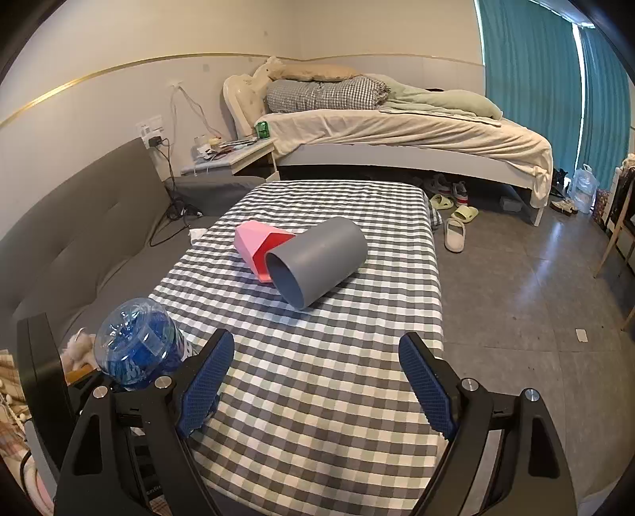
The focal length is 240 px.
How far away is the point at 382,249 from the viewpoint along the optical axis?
331mm

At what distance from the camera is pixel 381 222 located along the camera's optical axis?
38.5cm

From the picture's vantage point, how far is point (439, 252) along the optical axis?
108.2cm

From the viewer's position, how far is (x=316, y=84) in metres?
1.373

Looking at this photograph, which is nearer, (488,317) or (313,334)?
(313,334)

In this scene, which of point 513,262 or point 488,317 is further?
point 513,262

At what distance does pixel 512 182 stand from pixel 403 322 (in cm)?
145.0

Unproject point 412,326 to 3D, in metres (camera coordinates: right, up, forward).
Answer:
(0.096, -0.061, 0.230)

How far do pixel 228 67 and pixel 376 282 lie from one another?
1851 mm

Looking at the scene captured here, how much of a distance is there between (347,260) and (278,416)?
0.553ft

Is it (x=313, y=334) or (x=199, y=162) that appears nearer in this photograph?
(x=313, y=334)

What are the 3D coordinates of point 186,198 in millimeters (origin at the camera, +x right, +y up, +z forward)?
(-582, 304, 955)

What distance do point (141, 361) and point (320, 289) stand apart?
17.6 cm

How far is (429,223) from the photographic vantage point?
379 mm

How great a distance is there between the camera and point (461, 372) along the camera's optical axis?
0.632m

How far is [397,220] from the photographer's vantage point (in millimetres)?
386

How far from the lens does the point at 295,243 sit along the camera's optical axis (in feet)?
0.807
